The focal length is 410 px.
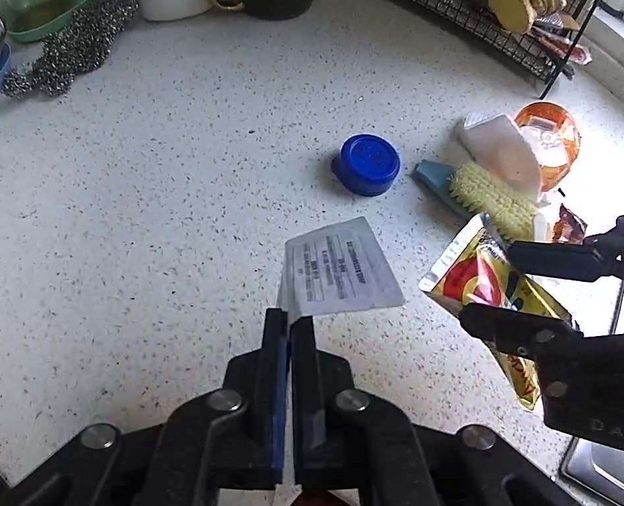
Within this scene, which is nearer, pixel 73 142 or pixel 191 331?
pixel 191 331

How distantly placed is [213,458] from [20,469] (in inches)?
8.44

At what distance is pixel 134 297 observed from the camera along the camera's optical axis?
233 mm

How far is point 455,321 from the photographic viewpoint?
25.6 centimetres

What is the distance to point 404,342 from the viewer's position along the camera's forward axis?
246 mm

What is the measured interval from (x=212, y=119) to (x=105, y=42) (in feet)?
0.424

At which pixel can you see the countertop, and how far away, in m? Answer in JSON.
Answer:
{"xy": [148, 180], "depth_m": 0.266}

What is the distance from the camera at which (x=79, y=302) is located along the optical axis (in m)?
0.225

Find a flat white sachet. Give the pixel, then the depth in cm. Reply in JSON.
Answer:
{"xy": [341, 268], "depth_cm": 12.3}

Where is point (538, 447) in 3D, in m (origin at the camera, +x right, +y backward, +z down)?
(0.157, -0.226, 0.138)

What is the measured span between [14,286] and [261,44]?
295 millimetres

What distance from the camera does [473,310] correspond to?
0.509 feet

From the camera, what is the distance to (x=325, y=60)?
340mm

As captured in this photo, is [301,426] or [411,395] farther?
[411,395]

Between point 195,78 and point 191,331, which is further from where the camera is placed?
point 195,78

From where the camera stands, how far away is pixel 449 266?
0.583ft

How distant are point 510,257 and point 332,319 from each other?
0.372ft

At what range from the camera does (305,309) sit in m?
0.113

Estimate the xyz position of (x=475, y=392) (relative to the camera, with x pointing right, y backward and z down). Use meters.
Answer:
(0.107, -0.238, 0.092)
